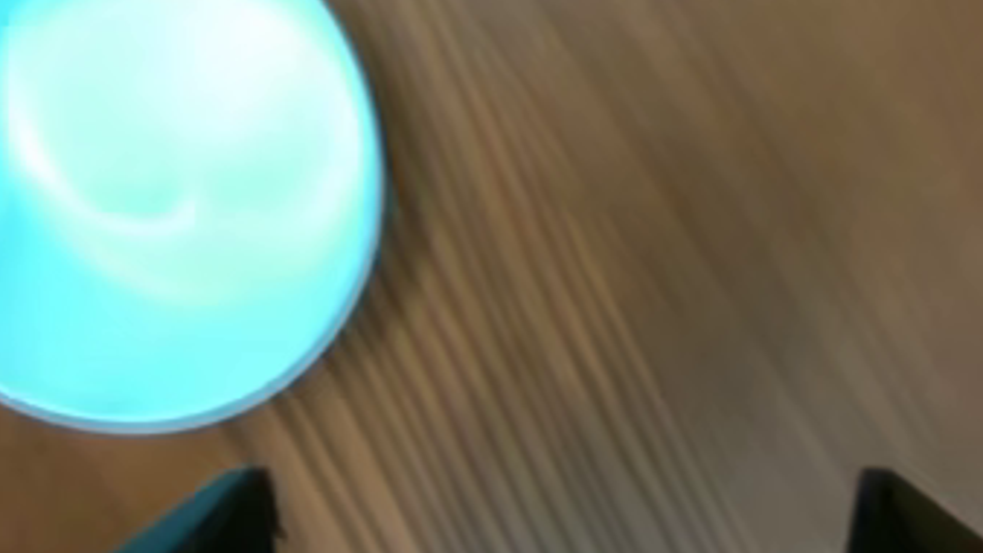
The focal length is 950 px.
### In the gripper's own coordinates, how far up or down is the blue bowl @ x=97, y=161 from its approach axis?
0.031 m down.

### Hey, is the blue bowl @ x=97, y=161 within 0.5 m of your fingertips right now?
Yes.

